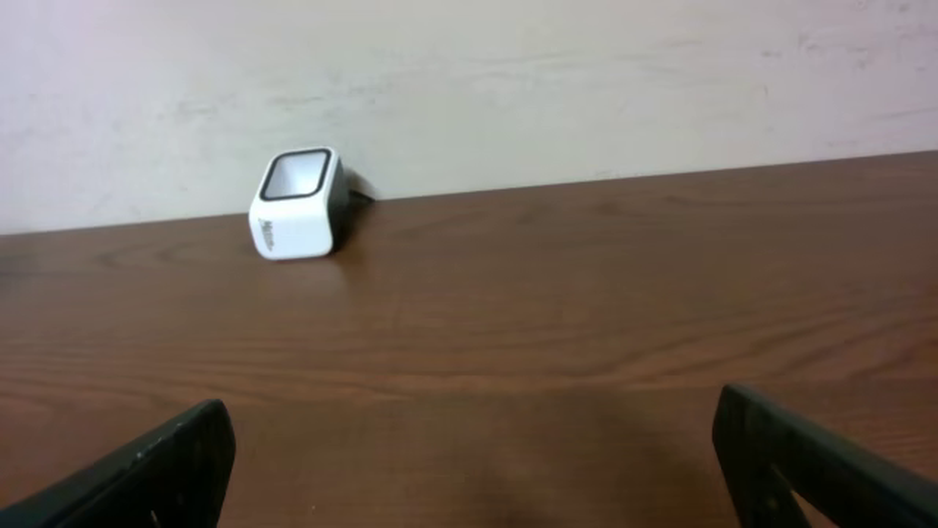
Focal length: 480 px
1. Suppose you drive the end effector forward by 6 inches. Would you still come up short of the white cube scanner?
yes
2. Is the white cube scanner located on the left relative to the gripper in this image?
yes
